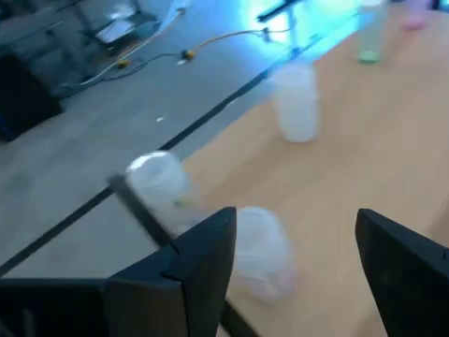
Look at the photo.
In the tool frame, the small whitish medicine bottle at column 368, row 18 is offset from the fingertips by 8.5 centimetres right, 9.6 centimetres up and 23.2 centimetres forward.
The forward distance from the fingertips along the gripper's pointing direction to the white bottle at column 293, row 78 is 14.2 centimetres.
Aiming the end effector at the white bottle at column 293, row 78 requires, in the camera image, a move up.
